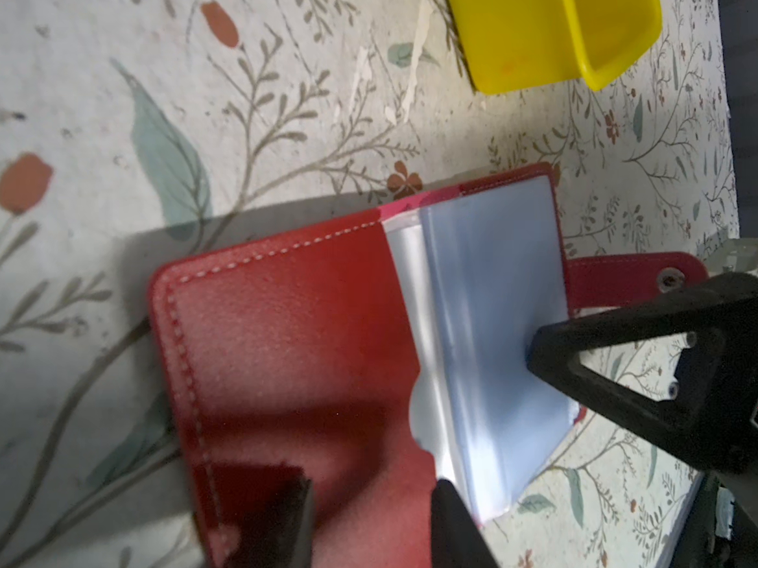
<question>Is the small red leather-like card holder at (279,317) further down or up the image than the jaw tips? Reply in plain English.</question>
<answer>The small red leather-like card holder at (279,317) is further up in the image.</answer>
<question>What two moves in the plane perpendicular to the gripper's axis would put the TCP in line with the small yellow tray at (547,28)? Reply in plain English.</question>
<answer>Aligning the claw with the small yellow tray at (547,28) in the gripper frame takes 5.3 centimetres right and 8.6 centimetres up.</answer>
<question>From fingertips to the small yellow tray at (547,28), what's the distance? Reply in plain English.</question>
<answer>12.8 centimetres, roughly.</answer>
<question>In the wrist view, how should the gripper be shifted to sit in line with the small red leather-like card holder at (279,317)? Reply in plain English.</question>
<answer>The move is 1.8 centimetres left and 3.4 centimetres up.</answer>
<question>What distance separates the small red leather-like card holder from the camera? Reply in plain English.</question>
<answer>The small red leather-like card holder sits about 9.5 centimetres away.</answer>
